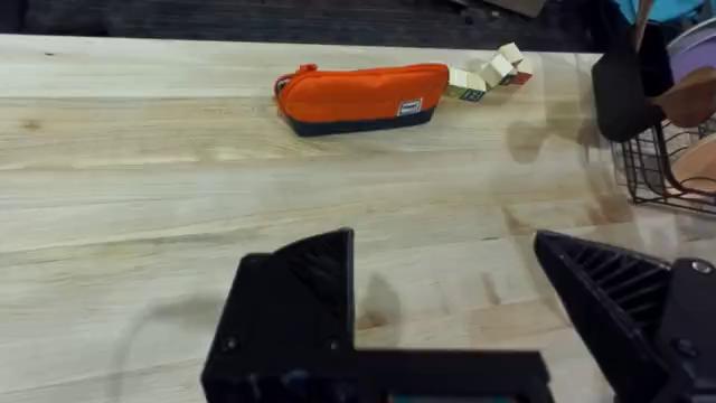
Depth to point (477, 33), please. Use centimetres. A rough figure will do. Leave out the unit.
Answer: 190
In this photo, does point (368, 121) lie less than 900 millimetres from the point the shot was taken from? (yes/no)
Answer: yes
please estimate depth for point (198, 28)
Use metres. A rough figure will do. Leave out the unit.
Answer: 1.53
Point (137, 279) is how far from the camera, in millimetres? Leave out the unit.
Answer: 447
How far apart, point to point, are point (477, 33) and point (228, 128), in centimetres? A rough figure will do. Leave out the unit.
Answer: 171
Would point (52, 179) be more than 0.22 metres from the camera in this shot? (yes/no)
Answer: yes
